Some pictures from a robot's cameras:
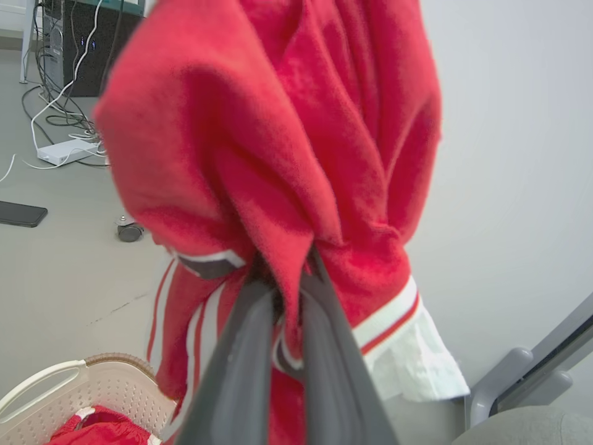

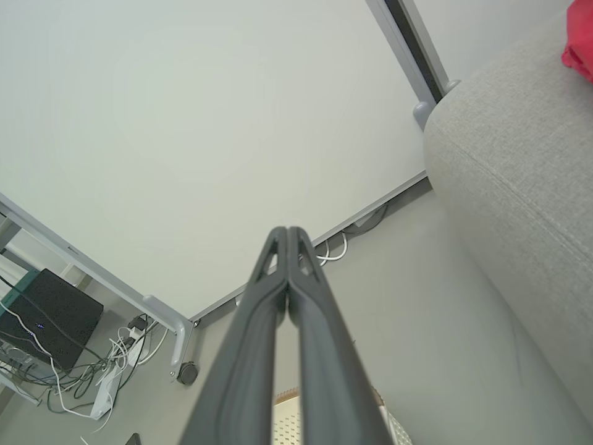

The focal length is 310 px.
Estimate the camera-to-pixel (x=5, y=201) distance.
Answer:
Estimated at 29.9 inches.
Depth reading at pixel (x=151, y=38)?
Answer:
Roughly 23.1 inches from the viewpoint.
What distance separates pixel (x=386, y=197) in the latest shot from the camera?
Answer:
Around 32.2 inches.
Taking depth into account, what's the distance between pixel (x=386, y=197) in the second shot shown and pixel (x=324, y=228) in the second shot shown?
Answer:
7.5 inches or so.
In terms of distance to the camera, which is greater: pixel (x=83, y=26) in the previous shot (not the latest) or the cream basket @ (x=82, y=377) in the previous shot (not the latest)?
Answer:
Pixel (x=83, y=26) in the previous shot (not the latest) is further away.
